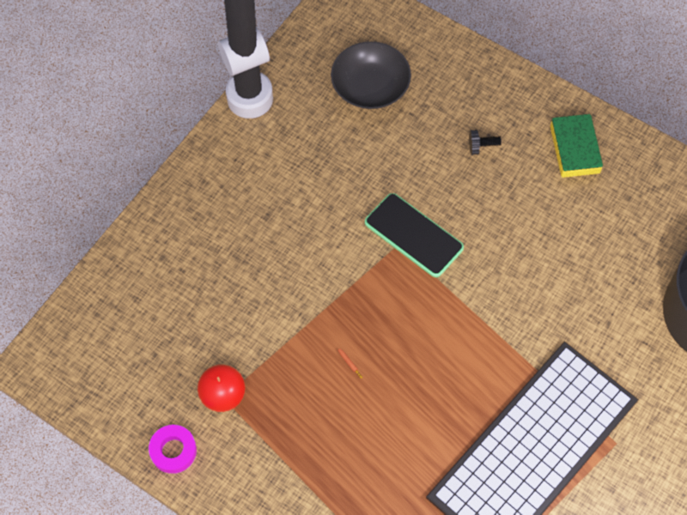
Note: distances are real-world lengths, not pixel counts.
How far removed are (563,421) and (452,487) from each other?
0.181 meters

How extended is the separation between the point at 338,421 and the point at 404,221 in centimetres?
32.4

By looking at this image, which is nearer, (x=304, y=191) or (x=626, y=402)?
(x=626, y=402)

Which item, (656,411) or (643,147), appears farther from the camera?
(643,147)

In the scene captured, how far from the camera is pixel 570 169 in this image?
182.7 cm

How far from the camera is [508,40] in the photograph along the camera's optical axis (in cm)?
270.1

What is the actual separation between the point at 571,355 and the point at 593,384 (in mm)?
50

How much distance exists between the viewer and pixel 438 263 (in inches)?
69.92

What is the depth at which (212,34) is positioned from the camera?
8.906 ft

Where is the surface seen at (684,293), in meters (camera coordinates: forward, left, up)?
(1.759, -0.495, -0.053)

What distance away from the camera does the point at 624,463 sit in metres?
1.655

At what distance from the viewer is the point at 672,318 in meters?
1.706

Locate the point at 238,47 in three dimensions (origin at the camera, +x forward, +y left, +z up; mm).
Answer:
(1745, 151, 302)

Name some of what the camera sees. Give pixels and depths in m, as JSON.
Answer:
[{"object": "bolt", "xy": [481, 142], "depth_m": 1.847}, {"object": "phone", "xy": [414, 234], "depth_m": 1.797}]

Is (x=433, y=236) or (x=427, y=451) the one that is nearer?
(x=427, y=451)

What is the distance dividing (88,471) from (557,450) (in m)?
1.011

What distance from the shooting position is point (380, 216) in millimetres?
1810

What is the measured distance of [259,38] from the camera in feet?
5.812
